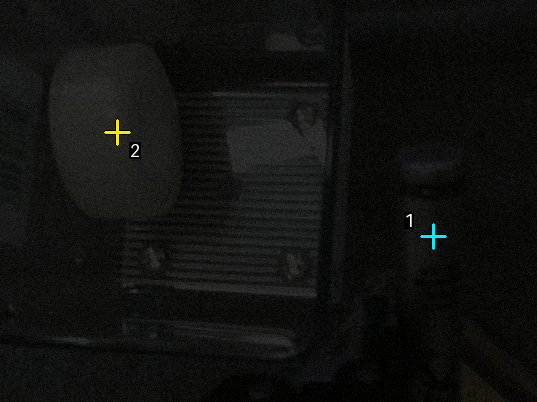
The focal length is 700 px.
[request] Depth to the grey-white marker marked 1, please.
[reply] Approximately 14.4cm.
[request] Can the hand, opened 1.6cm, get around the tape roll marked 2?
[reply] No.
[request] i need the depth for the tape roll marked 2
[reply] Approximately 20.0cm.
